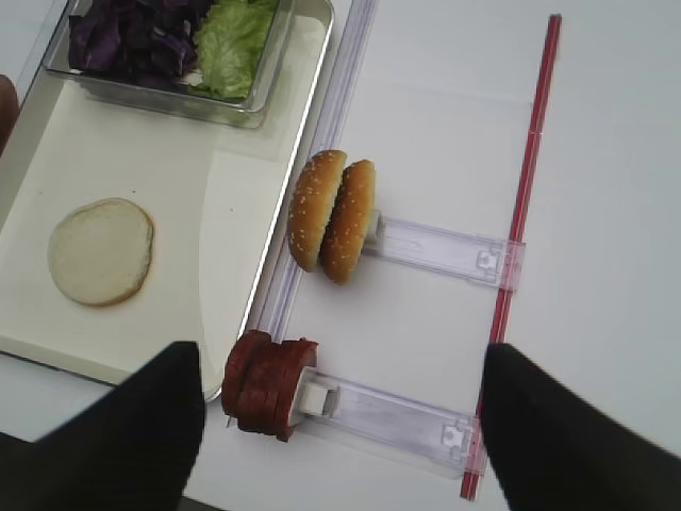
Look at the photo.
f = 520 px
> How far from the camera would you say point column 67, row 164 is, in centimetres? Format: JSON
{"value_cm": 46.9}
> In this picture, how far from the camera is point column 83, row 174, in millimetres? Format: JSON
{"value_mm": 464}
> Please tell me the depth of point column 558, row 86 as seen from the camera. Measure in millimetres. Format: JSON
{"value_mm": 437}
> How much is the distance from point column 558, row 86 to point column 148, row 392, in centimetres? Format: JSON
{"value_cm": 43.4}
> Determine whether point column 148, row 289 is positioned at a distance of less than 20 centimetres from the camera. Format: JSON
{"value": false}
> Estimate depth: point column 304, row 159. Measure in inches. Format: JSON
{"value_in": 17.5}
